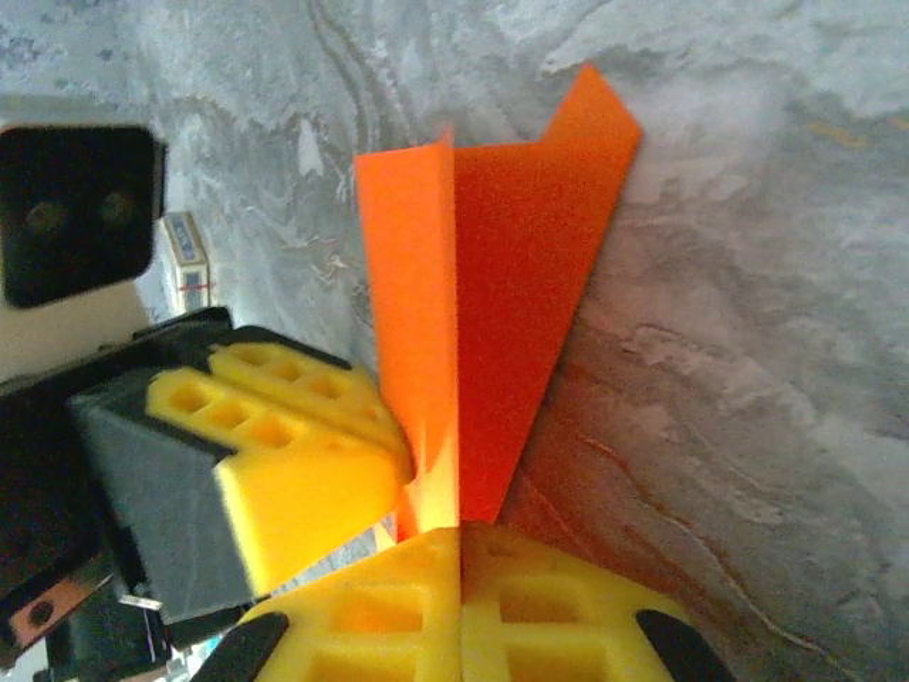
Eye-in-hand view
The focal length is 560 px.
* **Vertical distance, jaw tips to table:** 2.1 centimeters
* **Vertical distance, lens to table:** 6.4 centimeters
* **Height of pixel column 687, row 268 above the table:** 0.0 centimeters
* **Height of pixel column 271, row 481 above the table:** 4.1 centimeters
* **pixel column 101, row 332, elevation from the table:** 6.5 centimeters
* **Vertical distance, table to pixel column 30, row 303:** 7.8 centimeters
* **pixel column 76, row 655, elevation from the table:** 12.3 centimeters
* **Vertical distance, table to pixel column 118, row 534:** 7.1 centimeters
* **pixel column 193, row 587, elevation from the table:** 5.8 centimeters
